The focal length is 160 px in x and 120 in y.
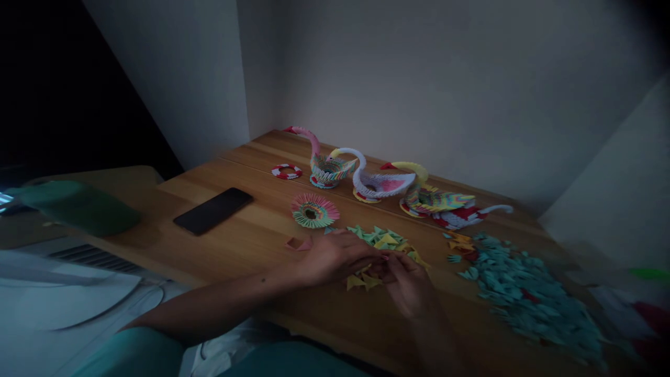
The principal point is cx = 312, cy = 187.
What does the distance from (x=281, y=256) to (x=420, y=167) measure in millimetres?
424

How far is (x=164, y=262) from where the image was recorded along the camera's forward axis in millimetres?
305

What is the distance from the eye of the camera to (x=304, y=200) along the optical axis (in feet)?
1.38

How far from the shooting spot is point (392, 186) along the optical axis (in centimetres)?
50.0

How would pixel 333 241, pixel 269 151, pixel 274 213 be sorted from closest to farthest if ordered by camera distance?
1. pixel 333 241
2. pixel 274 213
3. pixel 269 151

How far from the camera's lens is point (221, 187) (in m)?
0.46

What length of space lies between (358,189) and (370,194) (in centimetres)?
4.0

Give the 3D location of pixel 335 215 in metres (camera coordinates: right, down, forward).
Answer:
(0.055, 0.088, 0.394)

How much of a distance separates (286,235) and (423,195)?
0.46 meters

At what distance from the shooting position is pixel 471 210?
17.68 inches

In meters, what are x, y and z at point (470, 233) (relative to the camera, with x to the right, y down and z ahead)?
(0.477, 0.182, 0.497)

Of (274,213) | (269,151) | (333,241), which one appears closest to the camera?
(333,241)

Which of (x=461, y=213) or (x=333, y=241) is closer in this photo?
(x=333, y=241)

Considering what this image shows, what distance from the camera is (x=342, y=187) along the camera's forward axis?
0.56 metres

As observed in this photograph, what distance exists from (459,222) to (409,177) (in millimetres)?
240

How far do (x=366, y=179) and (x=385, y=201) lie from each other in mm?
119

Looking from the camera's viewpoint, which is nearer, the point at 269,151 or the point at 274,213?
the point at 274,213

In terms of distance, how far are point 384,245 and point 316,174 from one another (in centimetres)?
29.7

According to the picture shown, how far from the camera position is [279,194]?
488 millimetres

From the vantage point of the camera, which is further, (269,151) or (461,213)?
(269,151)

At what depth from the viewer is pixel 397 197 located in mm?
564

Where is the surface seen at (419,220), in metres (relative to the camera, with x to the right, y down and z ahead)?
(0.336, 0.136, 0.517)

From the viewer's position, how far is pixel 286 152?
720 millimetres
